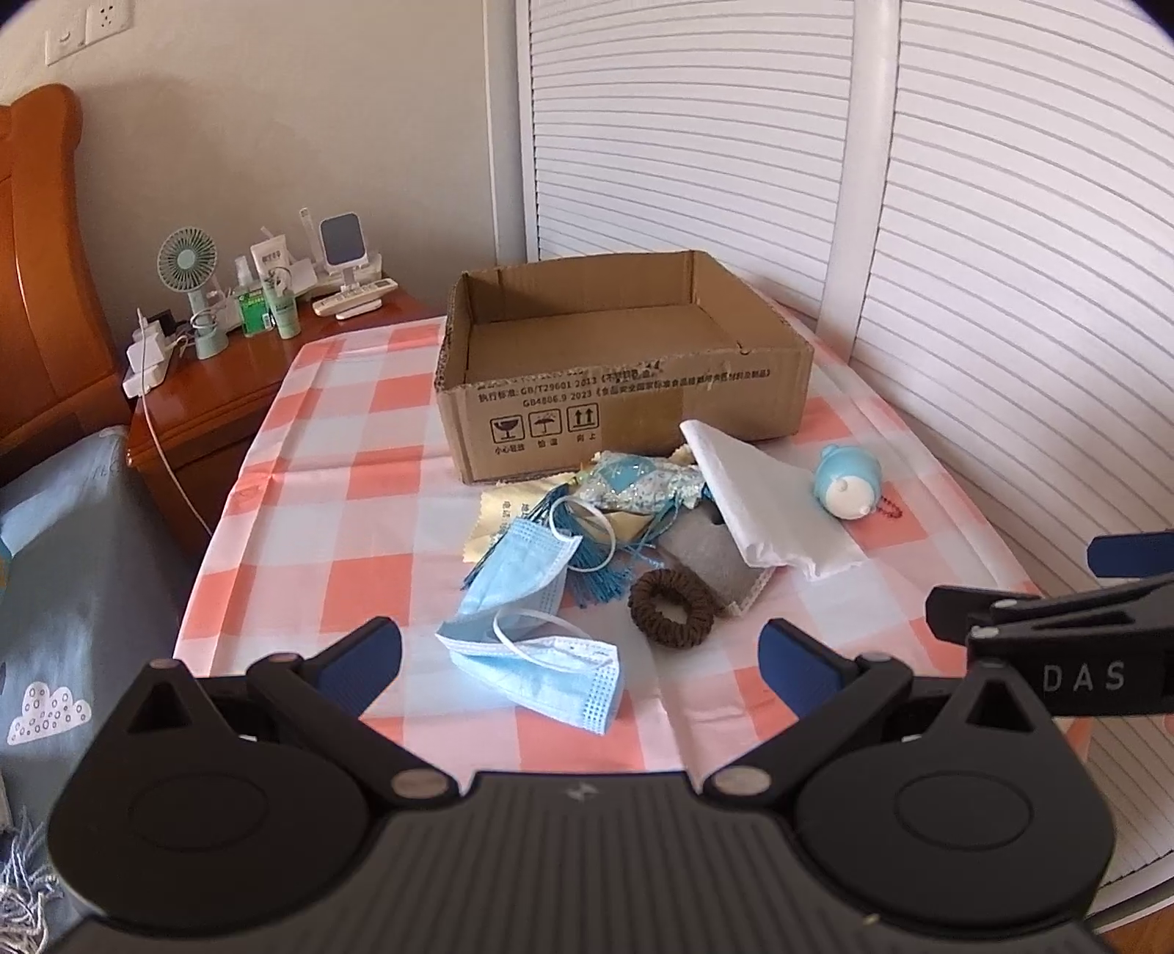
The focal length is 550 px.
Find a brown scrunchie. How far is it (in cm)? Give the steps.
Location: (682, 588)
Endpoints: (629, 608), (715, 608)
Span in pixels = 715 - 629 = 86 px
Physical span: about 4.5 cm
Distance = focal length * physical span / span in pixels = 550 * 4.5 / 86 = 28.8 cm
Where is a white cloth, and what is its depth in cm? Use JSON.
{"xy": [776, 521], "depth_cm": 28.8}
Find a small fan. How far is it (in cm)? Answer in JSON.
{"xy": [185, 266], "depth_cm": 61.6}
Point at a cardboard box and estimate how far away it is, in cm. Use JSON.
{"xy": [552, 382], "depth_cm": 32.4}
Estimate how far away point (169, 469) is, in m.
0.547
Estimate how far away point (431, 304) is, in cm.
111.0
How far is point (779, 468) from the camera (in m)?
0.343
